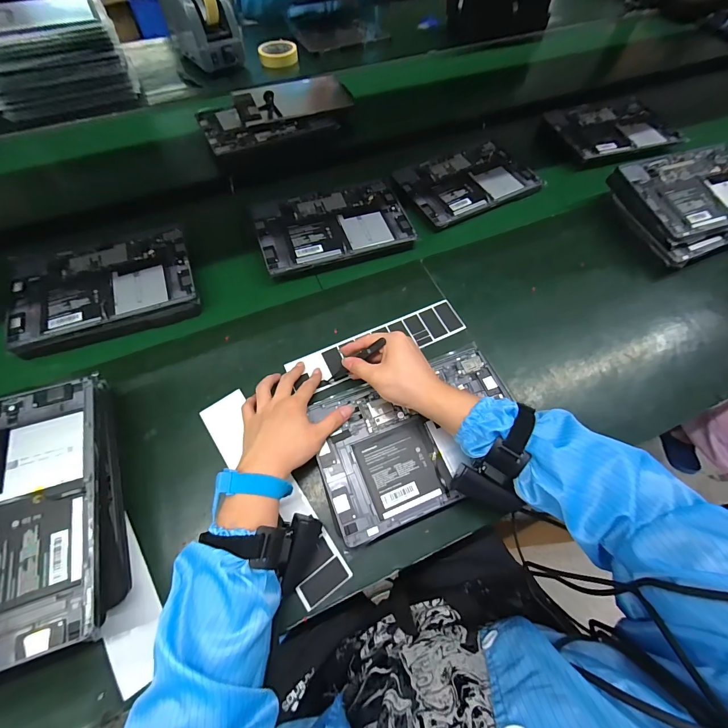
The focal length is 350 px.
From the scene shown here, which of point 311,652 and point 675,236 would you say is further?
point 675,236

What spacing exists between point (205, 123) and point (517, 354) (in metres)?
0.762

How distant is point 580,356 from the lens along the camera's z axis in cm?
51.1

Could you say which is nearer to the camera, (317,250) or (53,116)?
(317,250)

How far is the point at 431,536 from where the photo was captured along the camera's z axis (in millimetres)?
407

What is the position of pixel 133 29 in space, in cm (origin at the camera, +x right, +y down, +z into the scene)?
(-128.5, -186.6, 194.9)

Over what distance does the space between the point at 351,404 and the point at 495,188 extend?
516mm

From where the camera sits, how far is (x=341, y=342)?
1.671 ft

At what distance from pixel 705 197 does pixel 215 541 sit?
0.875m

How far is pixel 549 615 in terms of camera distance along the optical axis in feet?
1.511

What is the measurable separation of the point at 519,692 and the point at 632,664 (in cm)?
10.3

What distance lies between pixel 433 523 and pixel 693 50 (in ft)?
5.587

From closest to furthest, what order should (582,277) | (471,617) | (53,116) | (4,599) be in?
(4,599) < (471,617) < (582,277) < (53,116)

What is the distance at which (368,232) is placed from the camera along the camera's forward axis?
58.3cm

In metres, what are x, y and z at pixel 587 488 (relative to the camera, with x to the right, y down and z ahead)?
(0.204, 0.113, 0.317)

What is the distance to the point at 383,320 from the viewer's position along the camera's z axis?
522 mm

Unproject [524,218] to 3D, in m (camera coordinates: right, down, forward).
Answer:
(0.296, -0.270, 0.646)

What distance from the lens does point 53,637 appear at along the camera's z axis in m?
0.297

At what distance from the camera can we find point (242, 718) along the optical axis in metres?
0.276

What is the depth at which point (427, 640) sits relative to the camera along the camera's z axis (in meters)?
0.367

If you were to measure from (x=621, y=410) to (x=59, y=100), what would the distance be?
121.4cm

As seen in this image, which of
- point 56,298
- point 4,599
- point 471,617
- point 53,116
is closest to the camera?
point 4,599

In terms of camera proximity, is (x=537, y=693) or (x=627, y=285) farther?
(x=627, y=285)
